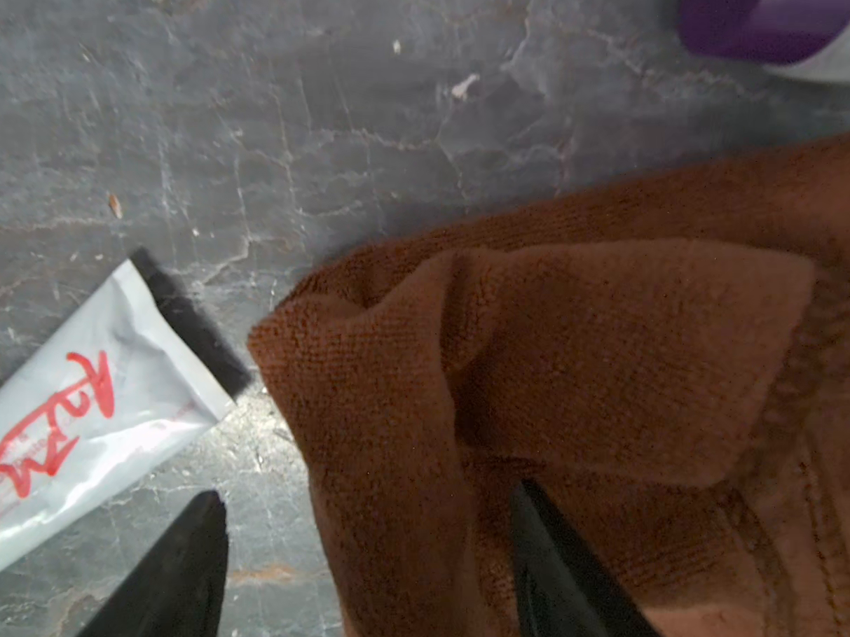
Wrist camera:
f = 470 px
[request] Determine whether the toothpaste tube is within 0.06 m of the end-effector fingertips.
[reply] No.
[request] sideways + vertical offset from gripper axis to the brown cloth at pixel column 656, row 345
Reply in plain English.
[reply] Shift 0.051 m right and 0.039 m up.
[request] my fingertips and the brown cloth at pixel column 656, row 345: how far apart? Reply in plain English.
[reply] 0.065 m from the fingertips.
